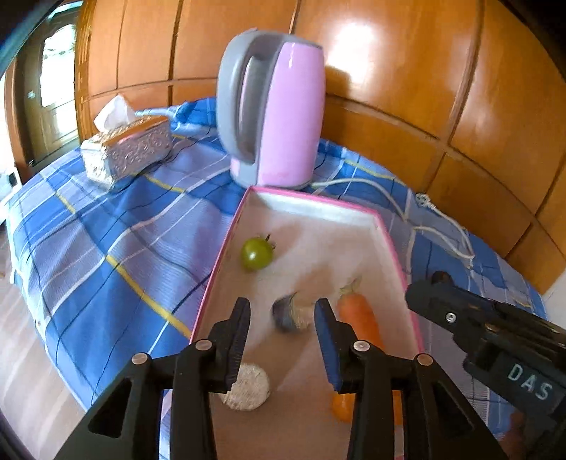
If you spun the picture half a turn, which of the green fruit seen at x=256, y=254 or the pink electric kettle would sit higher in the frame?

the green fruit

Treating the image as a 2D array with row 0 at the bottom, is the green fruit seen at x=256, y=254 in a higher-numbered row than the pink electric kettle?

no

